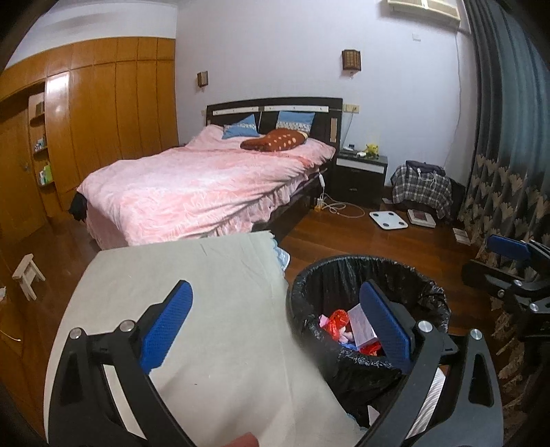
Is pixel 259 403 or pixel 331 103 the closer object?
pixel 259 403

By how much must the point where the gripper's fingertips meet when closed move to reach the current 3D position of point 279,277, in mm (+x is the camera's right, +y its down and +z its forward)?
(7, 80, 327)

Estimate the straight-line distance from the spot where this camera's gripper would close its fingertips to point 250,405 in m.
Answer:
0.235

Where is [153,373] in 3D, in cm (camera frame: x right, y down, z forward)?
(-20.0, 24.2, 23.7)

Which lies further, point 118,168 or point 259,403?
point 118,168

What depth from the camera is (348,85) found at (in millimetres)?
1761

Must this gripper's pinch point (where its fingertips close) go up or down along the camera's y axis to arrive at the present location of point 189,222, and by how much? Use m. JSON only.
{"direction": "up", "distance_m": 0.048}

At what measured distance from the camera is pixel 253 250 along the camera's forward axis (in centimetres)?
53.6

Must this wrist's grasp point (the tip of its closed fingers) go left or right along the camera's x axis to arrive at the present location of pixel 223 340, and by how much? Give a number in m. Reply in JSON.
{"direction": "left", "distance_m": 0.090}

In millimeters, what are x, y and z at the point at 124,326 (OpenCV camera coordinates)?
(-64, 43, 65)

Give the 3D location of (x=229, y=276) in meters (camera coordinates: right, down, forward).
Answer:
(-0.104, 0.112, 0.454)

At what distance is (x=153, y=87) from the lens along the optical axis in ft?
8.038

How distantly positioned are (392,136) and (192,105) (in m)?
2.940

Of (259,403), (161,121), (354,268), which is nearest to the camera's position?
(259,403)

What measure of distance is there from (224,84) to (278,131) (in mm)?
1420

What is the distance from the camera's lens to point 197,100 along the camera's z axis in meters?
2.752

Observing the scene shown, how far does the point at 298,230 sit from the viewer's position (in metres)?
1.564

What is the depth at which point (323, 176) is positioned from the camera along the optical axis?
6.154ft

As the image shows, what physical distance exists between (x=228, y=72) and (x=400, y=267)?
3.034m

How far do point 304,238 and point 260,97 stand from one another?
190.6 centimetres

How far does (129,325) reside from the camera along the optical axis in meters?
0.066

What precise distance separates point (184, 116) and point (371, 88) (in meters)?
2.912

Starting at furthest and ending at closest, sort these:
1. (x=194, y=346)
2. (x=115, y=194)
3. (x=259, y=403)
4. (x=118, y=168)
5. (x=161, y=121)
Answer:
1. (x=161, y=121)
2. (x=118, y=168)
3. (x=115, y=194)
4. (x=194, y=346)
5. (x=259, y=403)

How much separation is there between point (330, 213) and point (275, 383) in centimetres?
165.2

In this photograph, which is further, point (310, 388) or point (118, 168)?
point (118, 168)

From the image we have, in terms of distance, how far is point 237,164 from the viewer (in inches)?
51.36

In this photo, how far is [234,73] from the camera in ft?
7.440
